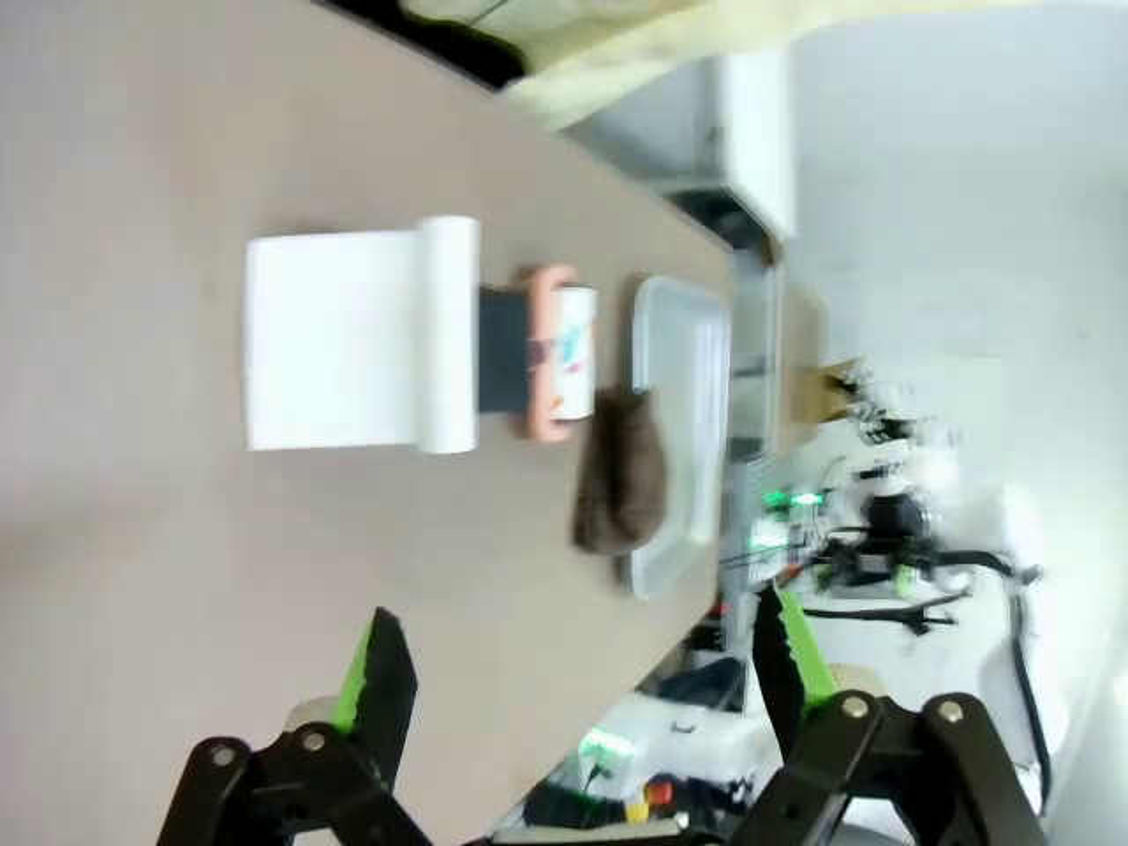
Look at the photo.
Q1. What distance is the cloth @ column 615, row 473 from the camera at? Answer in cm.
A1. 61.0 centimeters

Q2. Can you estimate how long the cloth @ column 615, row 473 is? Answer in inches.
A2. 6.5 inches

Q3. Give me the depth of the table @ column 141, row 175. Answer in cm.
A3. 21.5 centimeters

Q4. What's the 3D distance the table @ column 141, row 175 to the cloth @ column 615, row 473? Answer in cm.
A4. 47.7 centimeters

